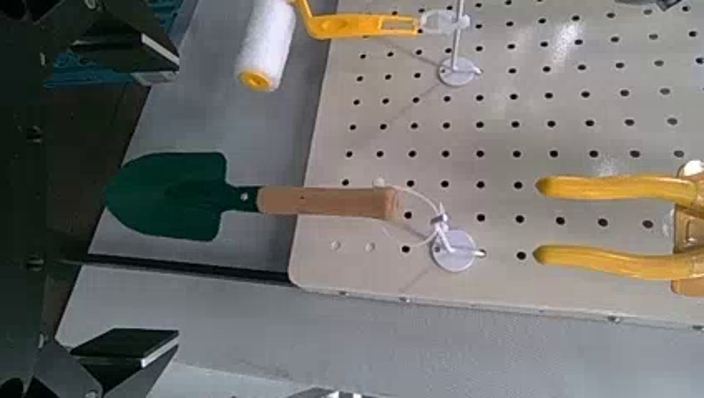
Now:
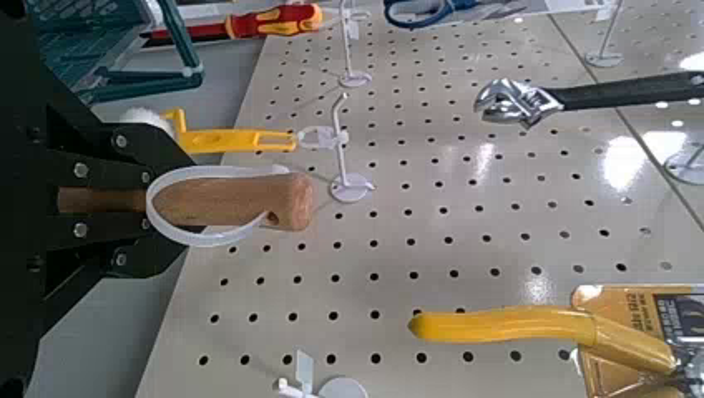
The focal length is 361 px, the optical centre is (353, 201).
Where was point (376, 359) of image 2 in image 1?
[481, 218]
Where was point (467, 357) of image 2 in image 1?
[559, 221]
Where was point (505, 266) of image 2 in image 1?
[605, 148]
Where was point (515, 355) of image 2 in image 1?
[602, 222]
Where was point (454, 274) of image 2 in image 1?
[553, 154]
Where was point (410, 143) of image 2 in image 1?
[519, 25]
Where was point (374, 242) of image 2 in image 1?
[480, 124]
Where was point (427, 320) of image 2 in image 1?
[551, 180]
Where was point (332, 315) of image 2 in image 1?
[444, 184]
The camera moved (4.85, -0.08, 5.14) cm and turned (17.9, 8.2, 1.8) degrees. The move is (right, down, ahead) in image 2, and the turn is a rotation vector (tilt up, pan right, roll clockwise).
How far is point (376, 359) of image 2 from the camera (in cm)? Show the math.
Same point in image 1: (481, 218)
Lens distortion: small
Corrected for the turn = (481, 218) rotated by (-17.9, -8.2, -1.8) degrees = (433, 330)
Shift in x = 433 - 376 = 57 px
Pixels from centre = 433 - 353 = 80 px
Depth = (focal length * move right - pixels from centre * move ahead) / shift = (361 * 4.85 - 80 * 5.14) / 57 = (1750.85 - 411.2) / 57 = 1339.65 / 57 = 23.5 cm
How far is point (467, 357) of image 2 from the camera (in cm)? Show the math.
Same point in image 1: (559, 221)
Lens distortion: small
Corrected for the turn = (559, 221) rotated by (-17.9, -8.2, -1.8) degrees = (508, 329)
Shift in x = 508 - 467 = 41 px
Pixels from centre = 508 - 353 = 155 px
Depth = (focal length * move right - pixels from centre * move ahead) / shift = (361 * 4.85 - 155 * 5.14) / 41 = (1750.85 - 796.7) / 41 = 954.15 / 41 = 23.3 cm
